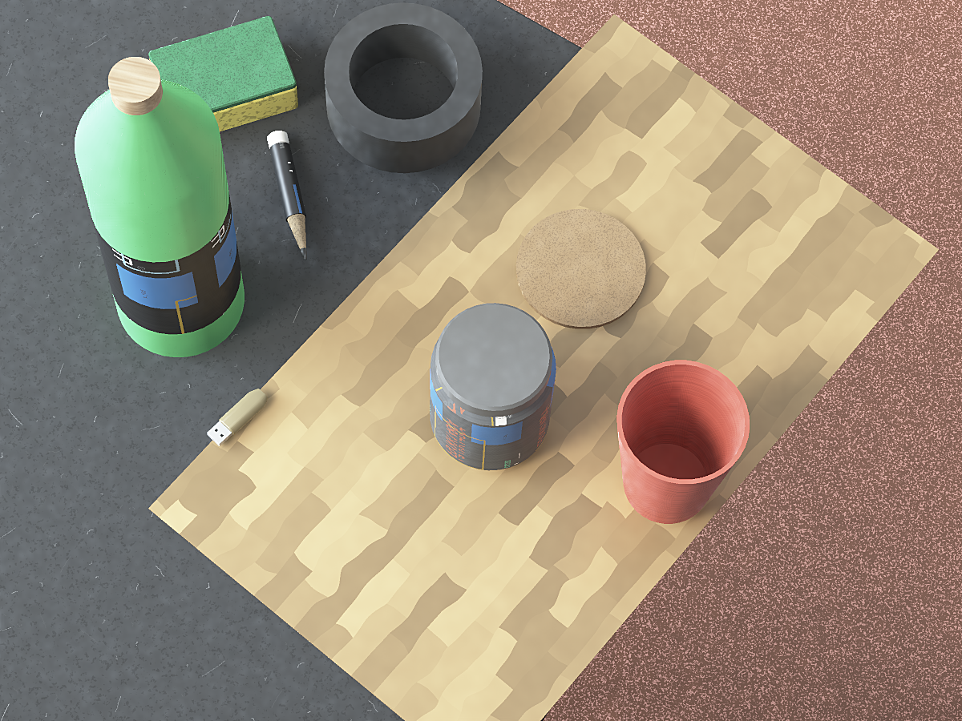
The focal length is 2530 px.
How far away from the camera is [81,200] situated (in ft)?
5.81

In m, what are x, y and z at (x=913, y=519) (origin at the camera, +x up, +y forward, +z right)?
(-0.159, 2.532, 0.433)

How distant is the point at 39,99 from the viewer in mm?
1801

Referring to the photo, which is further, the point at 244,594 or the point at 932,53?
the point at 932,53

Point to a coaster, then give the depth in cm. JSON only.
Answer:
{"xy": [580, 268], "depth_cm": 175.5}

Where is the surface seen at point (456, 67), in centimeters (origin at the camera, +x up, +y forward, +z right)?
(20.5, 177.3, -1.7)

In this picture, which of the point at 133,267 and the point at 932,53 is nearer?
the point at 133,267

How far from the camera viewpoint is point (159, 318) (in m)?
1.67

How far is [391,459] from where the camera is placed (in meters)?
1.70

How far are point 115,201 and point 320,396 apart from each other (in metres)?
0.26

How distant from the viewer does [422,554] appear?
5.500ft

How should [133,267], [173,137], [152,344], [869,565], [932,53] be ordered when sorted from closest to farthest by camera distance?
[173,137]
[133,267]
[152,344]
[869,565]
[932,53]

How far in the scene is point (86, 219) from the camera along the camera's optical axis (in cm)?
176.6

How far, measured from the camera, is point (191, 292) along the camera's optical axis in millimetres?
1635

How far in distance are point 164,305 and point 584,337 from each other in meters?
0.29

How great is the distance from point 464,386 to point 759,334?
0.811 feet

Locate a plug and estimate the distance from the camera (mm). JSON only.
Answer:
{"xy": [238, 416], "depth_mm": 1700}

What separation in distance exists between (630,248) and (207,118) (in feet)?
1.20

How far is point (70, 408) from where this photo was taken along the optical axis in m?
1.71
